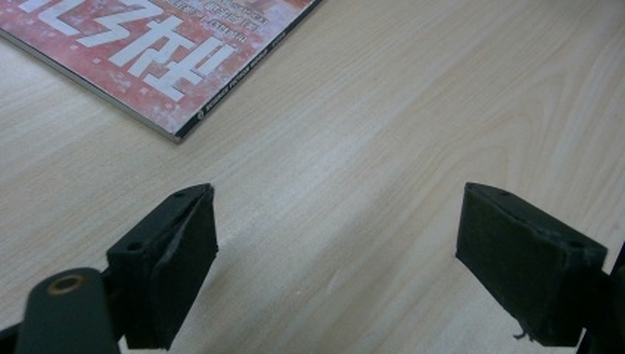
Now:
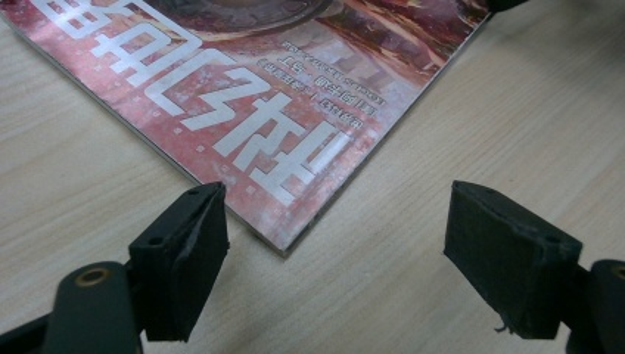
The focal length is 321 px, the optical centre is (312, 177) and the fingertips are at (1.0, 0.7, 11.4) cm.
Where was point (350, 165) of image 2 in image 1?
[234, 69]
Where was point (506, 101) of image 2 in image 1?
[377, 21]
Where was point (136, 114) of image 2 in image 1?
[31, 34]
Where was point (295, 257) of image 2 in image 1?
[188, 143]
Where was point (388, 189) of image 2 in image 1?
[272, 89]
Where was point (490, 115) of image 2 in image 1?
[362, 32]
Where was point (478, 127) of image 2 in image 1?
[351, 41]
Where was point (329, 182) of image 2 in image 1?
[215, 82]
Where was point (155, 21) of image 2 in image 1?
out of view
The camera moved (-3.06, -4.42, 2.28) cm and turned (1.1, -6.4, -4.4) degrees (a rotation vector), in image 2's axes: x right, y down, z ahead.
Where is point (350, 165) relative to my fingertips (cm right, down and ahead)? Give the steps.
Match in image 1: (234, 69)
Lens distortion: small
With the camera's turn undone = (234, 69) rotated by (-1.1, 6.4, 4.4) degrees = (279, 74)
Parallax in y = 74 − 165 = -91 px
Pixels from centre = 74 − 177 = -103 px
Depth = (focal length × move down − pixels from centre × move ahead) / parallax = (321 × (-4.42) − (-103) × 2.28) / (-91) = (-1418.82 − (-234.84)) / (-91) = -1183.98 / (-91) = 13.0 cm
Right of the camera = (x − centre x) × depth / focal length = (350 − 312) × 13.0 / 321 = 1.5 cm
Down from the camera = (y − centre y) × depth / focal length = (165 − 177) × 13.0 / 321 = -0.5 cm
Offset = (right, down, depth) − fingertips = (1.5, -0.5, 13.0) − (1.0, 0.7, 11.4) = (0.5, -1.2, 1.6) cm
Would closing now pinch that exact spot? no
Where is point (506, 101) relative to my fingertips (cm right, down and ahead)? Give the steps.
Match in image 1: (377, 21)
Lens distortion: small
With the camera's turn undone = (377, 21) rotated by (-1.1, 6.4, 4.4) degrees = (427, 31)
Parallax in x = 427 − 506 = -79 px
Pixels from centre = 427 − 312 = 115 px
Depth = (focal length × move right − pixels from centre × move ahead) / parallax = (321 × (-3.06) − 115 × 2.28) / (-79) = (-982.26 − 262.2) / (-79) = -1244.46 / (-79) = 15.8 cm
Right of the camera = (x − centre x) × depth / focal length = (506 − 312) × 15.8 / 321 = 9.5 cm
Down from the camera = (y − centre y) × depth / focal length = (101 − 177) × 15.8 / 321 = -3.7 cm
Offset = (right, down, depth) − fingertips = (9.5, -3.7, 15.8) − (1.0, 0.7, 11.4) = (8.5, -4.4, 4.4) cm
Would closing now pinch that exact spot? no
